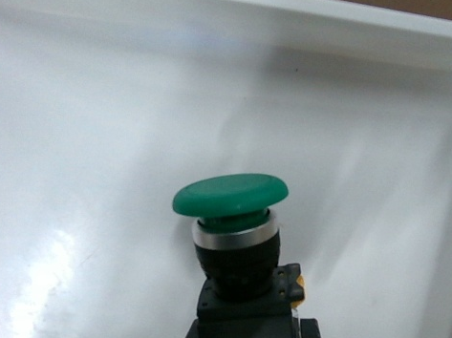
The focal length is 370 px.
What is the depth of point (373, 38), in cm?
13.6
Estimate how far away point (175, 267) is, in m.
0.184
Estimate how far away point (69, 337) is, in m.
0.182
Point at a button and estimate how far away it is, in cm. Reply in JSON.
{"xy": [229, 199], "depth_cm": 11.3}
